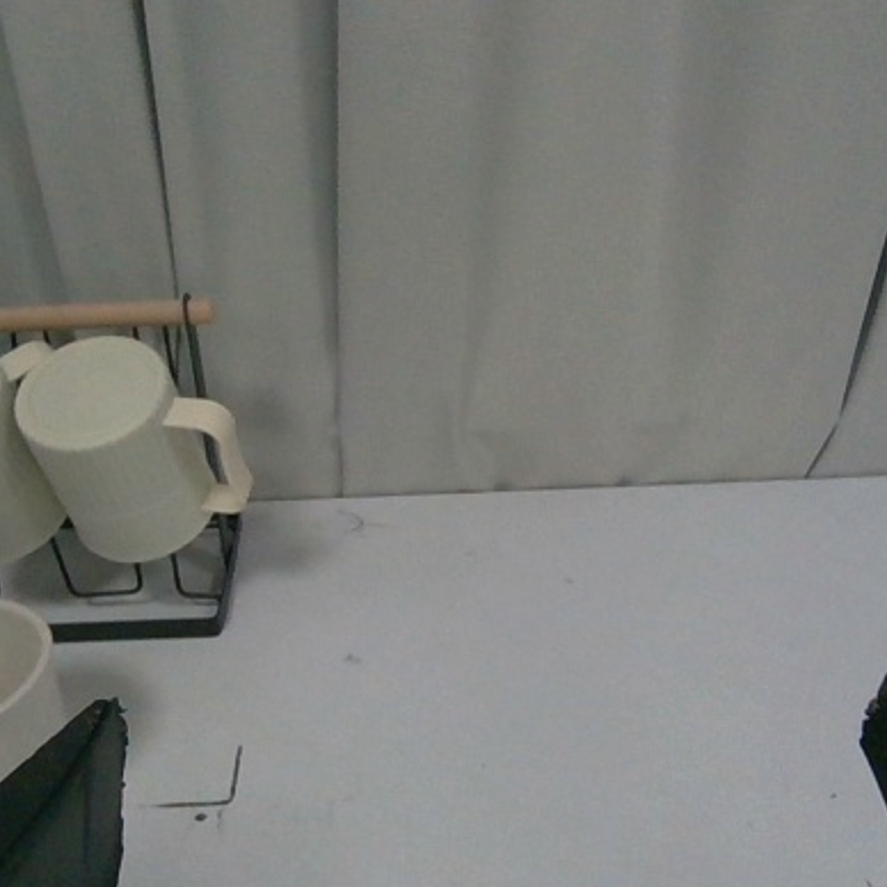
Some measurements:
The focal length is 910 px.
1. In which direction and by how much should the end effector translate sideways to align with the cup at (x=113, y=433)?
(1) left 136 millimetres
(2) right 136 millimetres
1
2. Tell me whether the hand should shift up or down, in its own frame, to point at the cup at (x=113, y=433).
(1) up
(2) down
2
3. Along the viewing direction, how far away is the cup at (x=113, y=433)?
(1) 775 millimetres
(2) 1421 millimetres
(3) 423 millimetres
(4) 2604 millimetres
3
